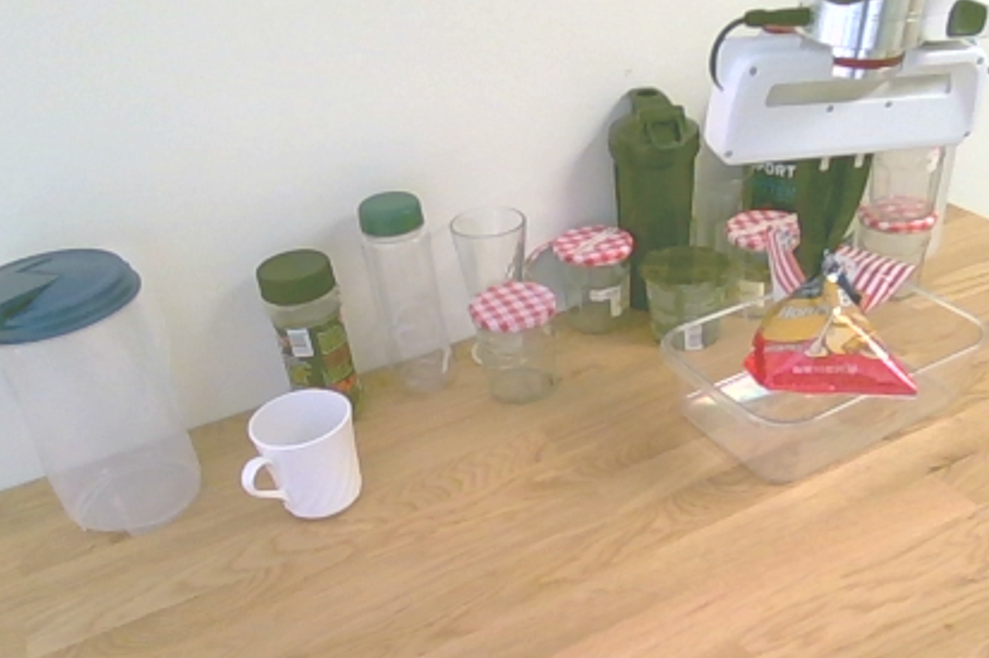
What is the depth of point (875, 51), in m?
0.600
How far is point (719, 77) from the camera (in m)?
0.623
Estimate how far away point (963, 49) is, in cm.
63.2
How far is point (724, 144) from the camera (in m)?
0.637
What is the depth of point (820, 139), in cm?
65.4
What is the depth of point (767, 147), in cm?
64.6
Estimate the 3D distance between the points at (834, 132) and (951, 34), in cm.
9.2
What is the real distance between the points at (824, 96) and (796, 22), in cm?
5.3
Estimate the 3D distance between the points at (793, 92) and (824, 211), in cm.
10.0
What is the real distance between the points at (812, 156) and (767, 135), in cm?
4.7
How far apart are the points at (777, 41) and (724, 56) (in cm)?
3.7
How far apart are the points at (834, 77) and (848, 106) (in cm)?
2.3
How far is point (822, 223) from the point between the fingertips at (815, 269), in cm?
4.5
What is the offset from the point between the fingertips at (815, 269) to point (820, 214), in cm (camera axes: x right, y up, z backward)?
-0.7, 3.3, 4.2
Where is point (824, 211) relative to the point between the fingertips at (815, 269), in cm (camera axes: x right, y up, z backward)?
-0.3, 3.5, 4.2
